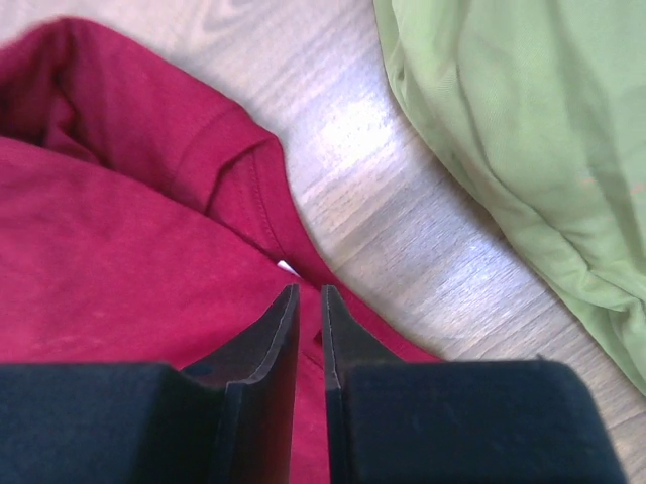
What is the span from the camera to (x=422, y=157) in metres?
0.184

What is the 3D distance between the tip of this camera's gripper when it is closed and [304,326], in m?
0.040

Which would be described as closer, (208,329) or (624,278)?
(624,278)

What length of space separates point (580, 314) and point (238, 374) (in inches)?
6.65

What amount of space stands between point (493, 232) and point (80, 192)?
0.196 m

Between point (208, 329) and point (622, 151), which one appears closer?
point (622, 151)

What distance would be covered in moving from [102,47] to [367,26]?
0.407ft

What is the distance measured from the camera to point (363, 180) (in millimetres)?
188

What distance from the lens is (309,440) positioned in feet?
0.657

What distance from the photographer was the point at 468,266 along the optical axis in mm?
190

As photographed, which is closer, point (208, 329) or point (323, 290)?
point (323, 290)

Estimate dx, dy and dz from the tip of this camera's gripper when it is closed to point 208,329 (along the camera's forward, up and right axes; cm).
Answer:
(4.8, -2.3, -5.2)

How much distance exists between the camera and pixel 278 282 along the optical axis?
189 millimetres

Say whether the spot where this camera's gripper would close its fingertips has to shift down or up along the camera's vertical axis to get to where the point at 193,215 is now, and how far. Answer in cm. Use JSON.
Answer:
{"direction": "up", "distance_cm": 3.3}

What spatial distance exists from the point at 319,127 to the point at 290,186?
3.1 cm

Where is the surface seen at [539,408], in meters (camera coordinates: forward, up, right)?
(0.031, -0.013, 0.017)

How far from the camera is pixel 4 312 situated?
7.90 inches

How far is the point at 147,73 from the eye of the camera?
0.182m

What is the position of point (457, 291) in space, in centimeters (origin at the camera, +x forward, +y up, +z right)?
(19.3, -2.3, 6.4)

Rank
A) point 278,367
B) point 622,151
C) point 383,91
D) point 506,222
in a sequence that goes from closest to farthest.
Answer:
1. point 278,367
2. point 622,151
3. point 506,222
4. point 383,91

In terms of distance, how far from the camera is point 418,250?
0.627 ft

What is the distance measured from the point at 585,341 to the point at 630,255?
6.2 cm

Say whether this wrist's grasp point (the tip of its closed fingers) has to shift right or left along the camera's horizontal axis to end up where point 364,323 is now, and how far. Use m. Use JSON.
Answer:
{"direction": "right", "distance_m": 0.025}

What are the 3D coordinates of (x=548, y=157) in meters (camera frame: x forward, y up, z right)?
(0.117, 0.026, 0.066)

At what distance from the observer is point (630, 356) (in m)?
0.166

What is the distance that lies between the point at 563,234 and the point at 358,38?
120 mm

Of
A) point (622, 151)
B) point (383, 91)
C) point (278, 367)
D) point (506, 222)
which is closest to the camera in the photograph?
point (278, 367)
